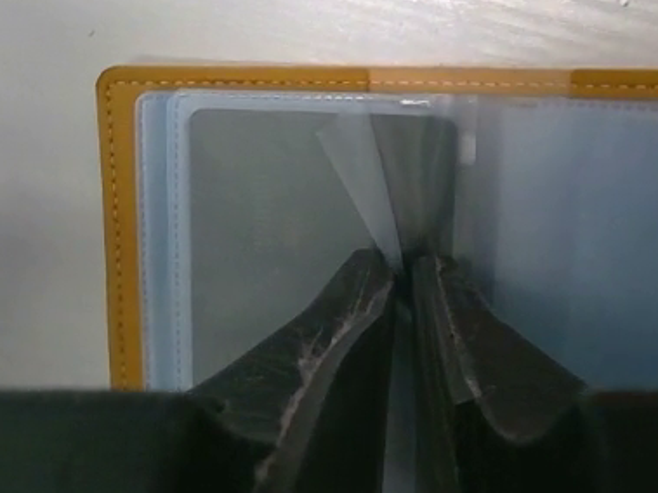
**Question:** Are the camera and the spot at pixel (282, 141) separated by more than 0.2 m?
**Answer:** no

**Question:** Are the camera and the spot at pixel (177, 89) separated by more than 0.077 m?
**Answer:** yes

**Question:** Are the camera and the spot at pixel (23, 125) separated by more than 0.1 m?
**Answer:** yes

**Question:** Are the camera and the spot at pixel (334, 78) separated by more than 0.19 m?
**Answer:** no

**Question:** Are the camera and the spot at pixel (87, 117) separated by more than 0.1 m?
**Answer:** yes

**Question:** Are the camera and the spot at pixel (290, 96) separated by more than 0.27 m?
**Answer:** no

